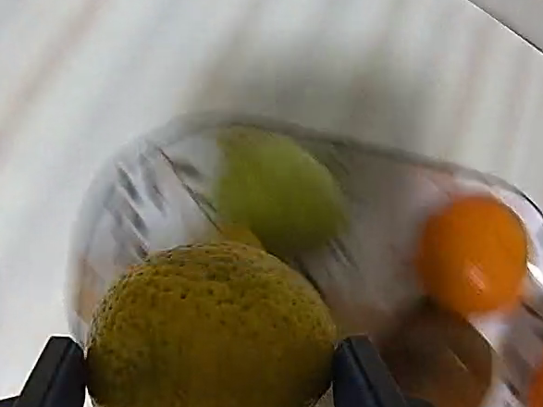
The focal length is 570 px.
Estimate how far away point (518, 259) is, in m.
0.24
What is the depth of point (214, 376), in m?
0.10
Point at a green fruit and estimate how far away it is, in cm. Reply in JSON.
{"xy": [276, 190], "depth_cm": 23.2}
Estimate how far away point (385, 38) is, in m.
0.33
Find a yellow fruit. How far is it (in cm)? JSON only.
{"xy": [209, 344], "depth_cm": 10.3}
